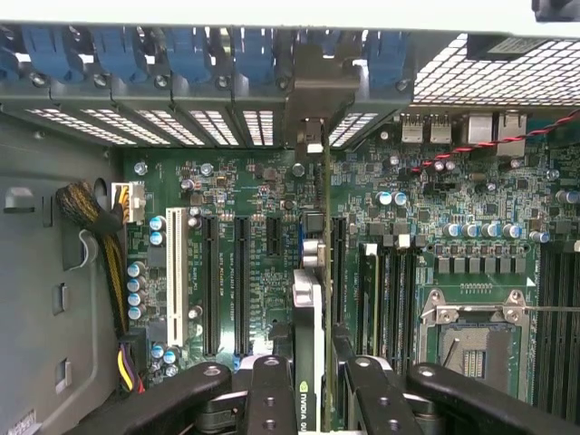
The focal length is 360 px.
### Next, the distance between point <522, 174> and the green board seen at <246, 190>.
18.4cm

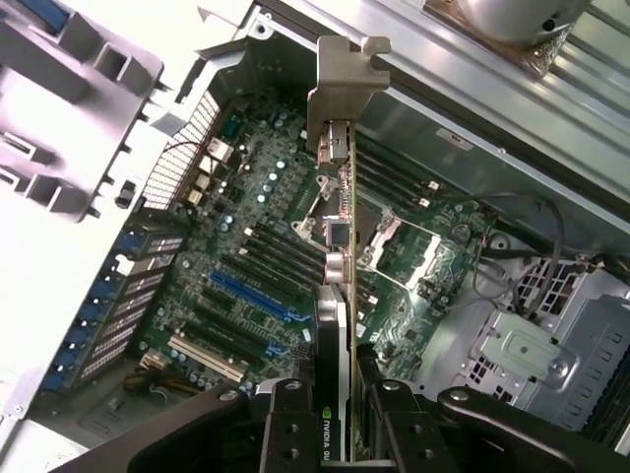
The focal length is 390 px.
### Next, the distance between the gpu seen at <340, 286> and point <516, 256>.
36.2cm

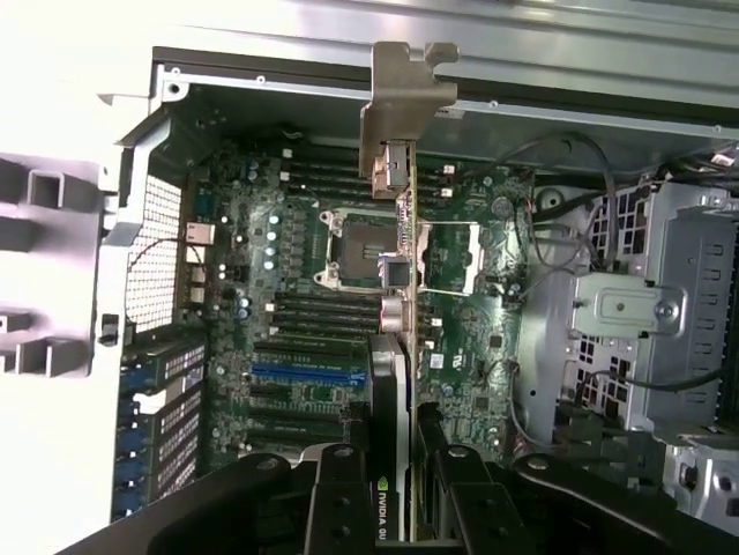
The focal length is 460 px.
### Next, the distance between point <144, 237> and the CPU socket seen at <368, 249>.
18.5cm

